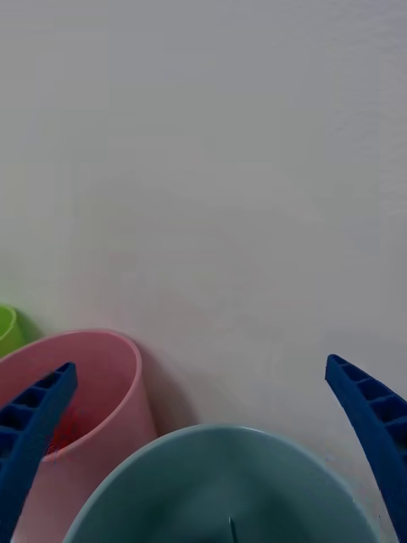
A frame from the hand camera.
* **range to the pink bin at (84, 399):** 39.0 cm
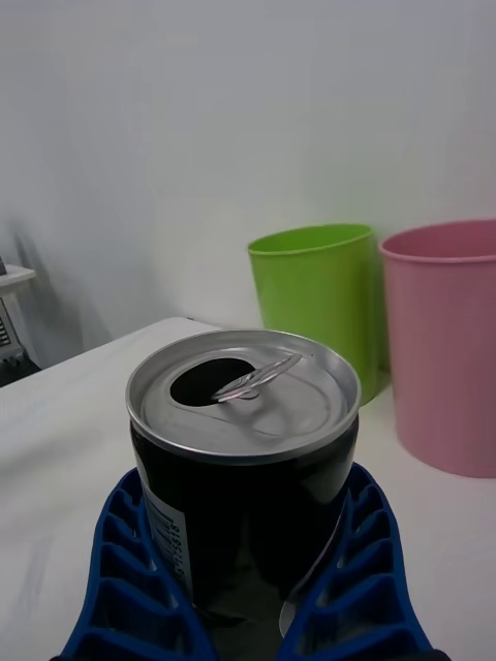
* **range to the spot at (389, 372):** 60.5 cm
